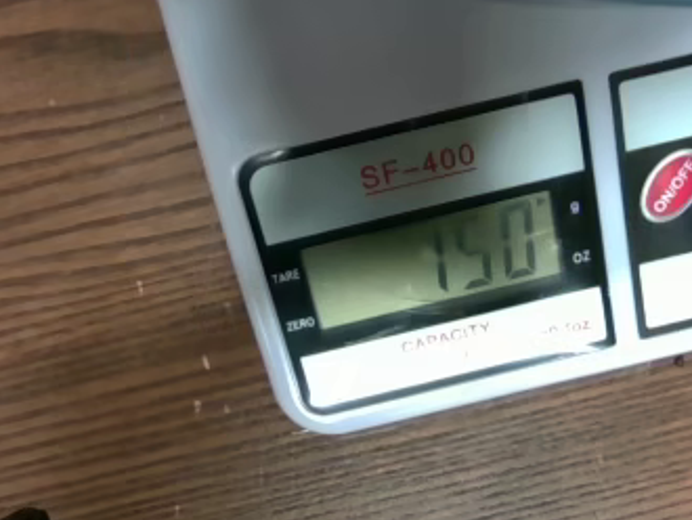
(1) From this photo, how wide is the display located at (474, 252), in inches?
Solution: 0.7 in wide.
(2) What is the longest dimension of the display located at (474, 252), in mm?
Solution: 51 mm, roughly.
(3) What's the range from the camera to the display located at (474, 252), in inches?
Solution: I'd estimate 5.5 in.
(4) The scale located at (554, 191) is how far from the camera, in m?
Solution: It's 0.137 m away.
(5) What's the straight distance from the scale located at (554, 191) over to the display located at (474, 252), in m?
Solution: It's about 0.020 m.
